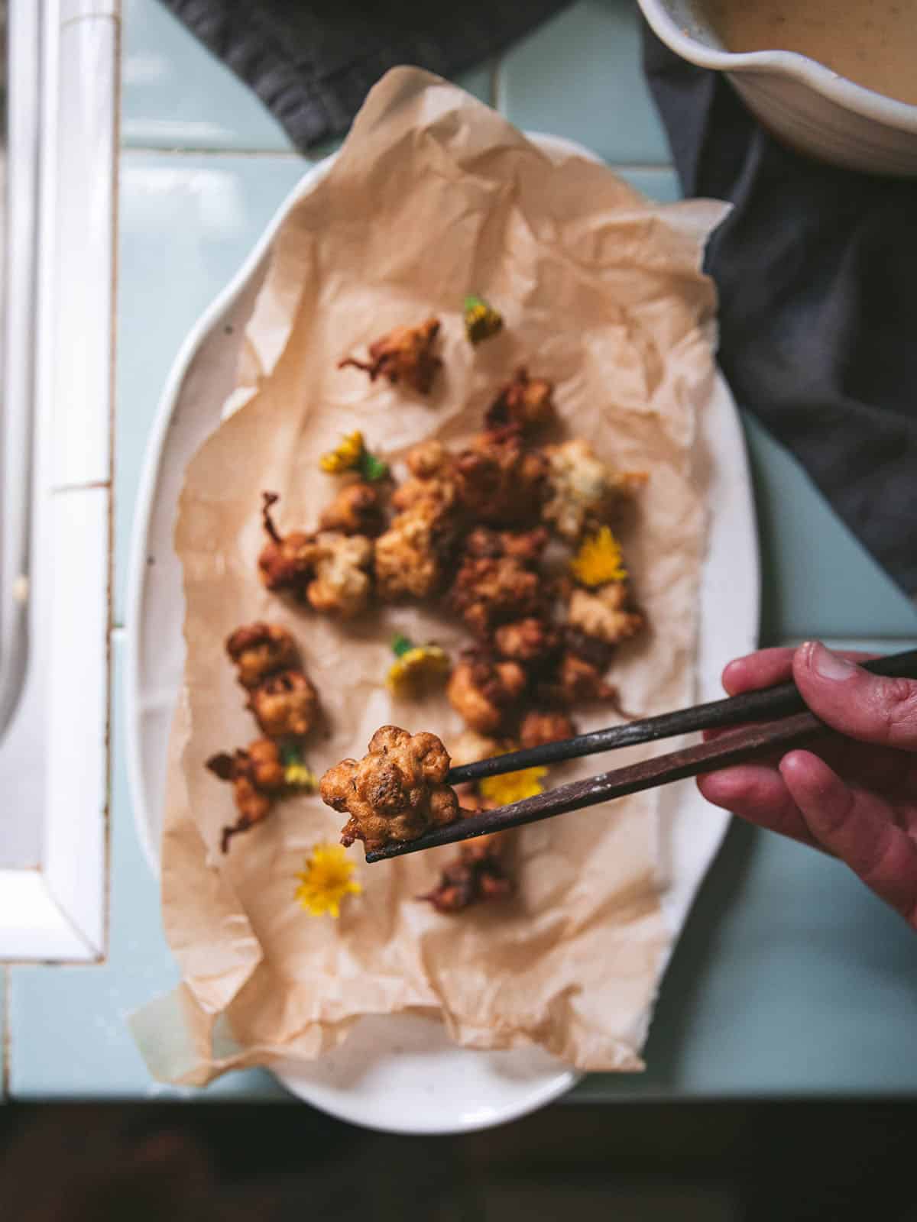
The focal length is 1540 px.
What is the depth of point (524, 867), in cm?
53.3
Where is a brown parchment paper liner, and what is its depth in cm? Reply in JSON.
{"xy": [621, 399], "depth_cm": 53.9}
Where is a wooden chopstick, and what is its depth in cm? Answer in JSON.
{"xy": [619, 782], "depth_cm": 42.1}
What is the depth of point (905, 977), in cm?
54.7
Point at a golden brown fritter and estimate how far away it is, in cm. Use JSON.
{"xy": [393, 788], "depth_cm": 41.0}
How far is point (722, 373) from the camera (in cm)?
54.1
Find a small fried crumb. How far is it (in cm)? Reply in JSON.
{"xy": [403, 357], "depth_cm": 52.5}
